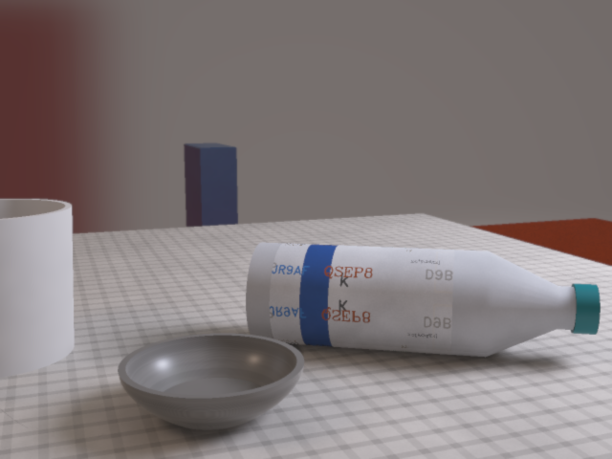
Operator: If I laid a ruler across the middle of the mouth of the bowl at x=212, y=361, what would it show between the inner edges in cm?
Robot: 8.5 centimeters.
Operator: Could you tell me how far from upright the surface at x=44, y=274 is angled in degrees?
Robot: 2 deg.
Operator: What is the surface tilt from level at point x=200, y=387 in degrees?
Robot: 0 deg.
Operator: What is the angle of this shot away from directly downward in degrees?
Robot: 80 deg.
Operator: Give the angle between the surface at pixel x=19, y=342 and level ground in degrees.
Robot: 88 deg.
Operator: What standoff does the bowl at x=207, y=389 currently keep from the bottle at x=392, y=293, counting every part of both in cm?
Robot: 3.6 centimeters.
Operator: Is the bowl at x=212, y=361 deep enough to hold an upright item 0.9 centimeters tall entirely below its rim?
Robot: Yes.
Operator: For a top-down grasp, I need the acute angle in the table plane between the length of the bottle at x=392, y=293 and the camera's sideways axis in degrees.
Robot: 12 deg.
